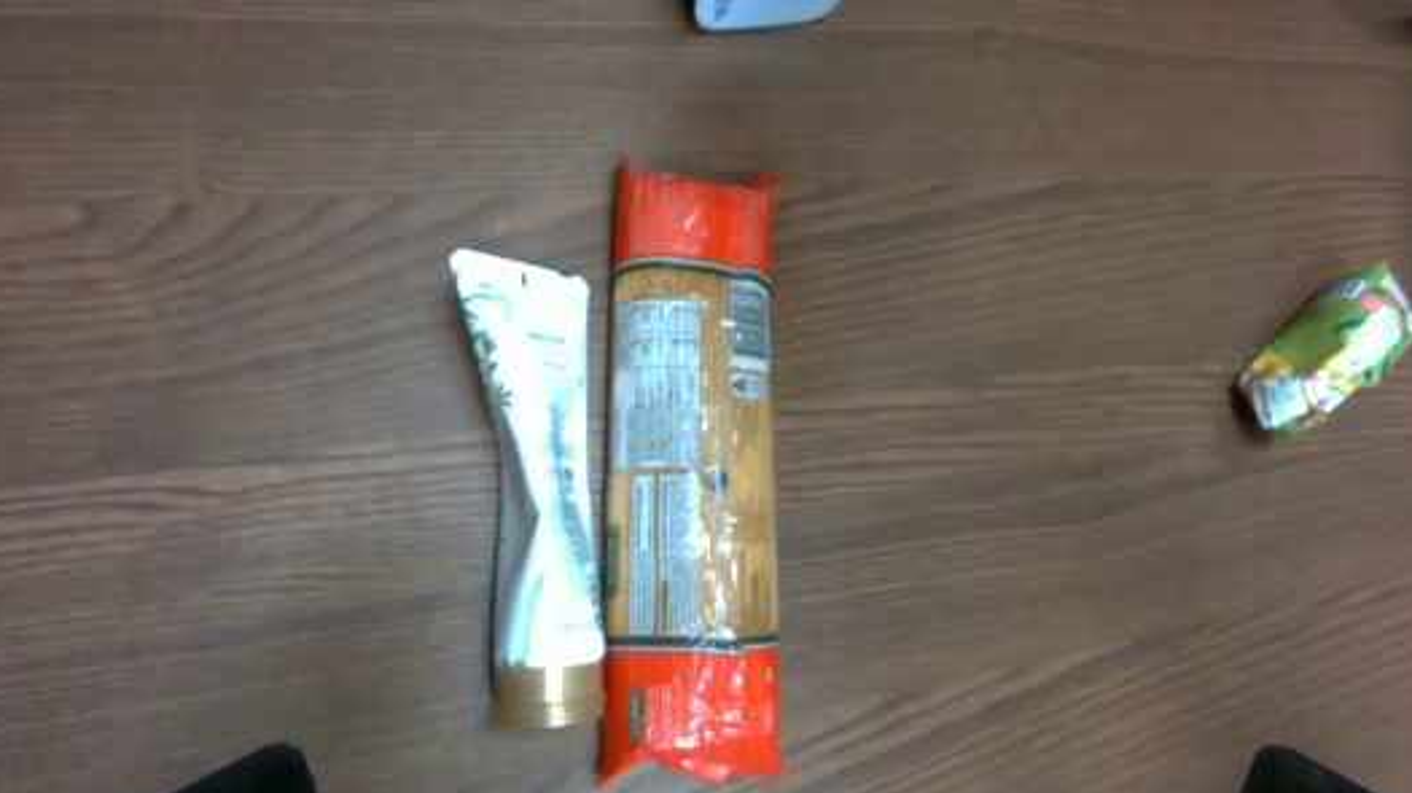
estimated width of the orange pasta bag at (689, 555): 0.080 metres
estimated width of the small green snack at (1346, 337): 0.061 metres
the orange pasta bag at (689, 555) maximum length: 0.286 metres
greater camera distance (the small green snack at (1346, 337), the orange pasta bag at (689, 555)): the small green snack
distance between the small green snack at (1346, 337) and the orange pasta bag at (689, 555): 0.434 metres
